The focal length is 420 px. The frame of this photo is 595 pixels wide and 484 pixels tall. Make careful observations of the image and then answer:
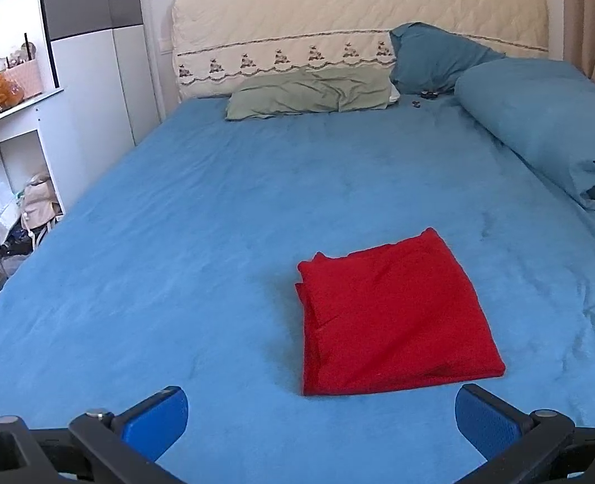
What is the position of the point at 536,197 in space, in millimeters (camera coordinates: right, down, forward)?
(499, -109, 767)

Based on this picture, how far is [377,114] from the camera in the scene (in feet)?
4.582

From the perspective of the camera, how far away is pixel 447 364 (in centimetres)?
42.3

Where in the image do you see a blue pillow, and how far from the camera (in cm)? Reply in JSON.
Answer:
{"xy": [431, 55], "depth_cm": 158.9}

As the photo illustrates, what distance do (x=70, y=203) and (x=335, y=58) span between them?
127.3cm

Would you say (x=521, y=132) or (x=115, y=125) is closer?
(x=521, y=132)

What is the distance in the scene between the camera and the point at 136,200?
924 millimetres

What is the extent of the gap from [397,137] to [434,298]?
2.450 ft

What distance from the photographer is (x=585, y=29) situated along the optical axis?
3.559ft

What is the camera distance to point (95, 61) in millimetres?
1367

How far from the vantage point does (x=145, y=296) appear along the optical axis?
0.603 metres

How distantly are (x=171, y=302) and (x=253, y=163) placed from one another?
57.1 centimetres

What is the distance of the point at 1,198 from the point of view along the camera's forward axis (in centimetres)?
118.7

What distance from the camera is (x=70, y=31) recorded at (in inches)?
46.30

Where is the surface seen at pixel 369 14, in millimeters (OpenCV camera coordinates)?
(305, -1053, 1675)

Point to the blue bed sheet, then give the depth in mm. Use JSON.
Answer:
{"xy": [192, 241], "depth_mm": 733}

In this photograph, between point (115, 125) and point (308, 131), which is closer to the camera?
point (308, 131)

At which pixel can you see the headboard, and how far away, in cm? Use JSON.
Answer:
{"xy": [326, 19], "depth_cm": 170.9}

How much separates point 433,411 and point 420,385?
0.117 ft

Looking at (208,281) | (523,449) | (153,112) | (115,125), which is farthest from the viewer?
(153,112)

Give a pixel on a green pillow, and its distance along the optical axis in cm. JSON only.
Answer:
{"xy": [309, 96], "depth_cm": 148.7}

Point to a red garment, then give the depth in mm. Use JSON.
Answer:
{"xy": [395, 311], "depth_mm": 506}
